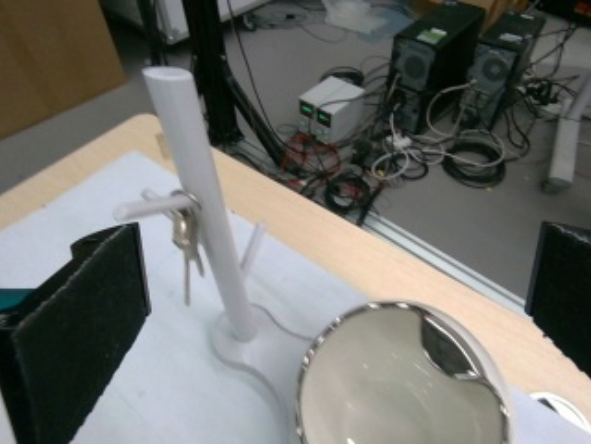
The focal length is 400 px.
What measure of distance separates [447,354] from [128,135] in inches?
21.61

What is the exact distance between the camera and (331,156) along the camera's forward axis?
151.7 cm

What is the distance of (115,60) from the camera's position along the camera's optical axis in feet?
5.960

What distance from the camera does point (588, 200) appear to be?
1339mm

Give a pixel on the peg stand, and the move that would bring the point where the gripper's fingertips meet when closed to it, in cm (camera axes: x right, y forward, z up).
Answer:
[204, 213], offset (-6.0, 11.5, 1.1)

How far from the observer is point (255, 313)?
36.7 cm

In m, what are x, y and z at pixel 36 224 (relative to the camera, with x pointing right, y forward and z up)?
(-0.306, 0.469, -0.003)

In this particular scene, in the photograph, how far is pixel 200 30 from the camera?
1.245m

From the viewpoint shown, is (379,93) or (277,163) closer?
(277,163)

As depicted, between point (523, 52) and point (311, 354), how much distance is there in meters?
1.515

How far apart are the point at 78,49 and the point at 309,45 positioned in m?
1.125

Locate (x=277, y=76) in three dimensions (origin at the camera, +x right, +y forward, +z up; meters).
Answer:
(-0.086, 1.957, 0.708)

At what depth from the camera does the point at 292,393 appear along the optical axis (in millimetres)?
318

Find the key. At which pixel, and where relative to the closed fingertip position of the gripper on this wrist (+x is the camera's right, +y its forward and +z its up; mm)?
[185, 243], offset (-70, 114, -6)

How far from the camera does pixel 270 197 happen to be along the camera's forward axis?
0.504 m

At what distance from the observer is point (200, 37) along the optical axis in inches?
49.82

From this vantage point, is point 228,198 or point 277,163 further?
point 277,163

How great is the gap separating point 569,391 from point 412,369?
0.162 m
